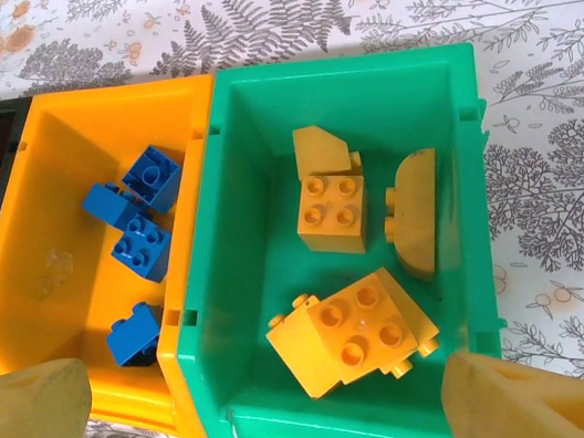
To center on the orange-yellow bin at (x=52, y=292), the arm must translate left.
The approach depth from the fingertips to the orange-yellow bin is about 145 millimeters.
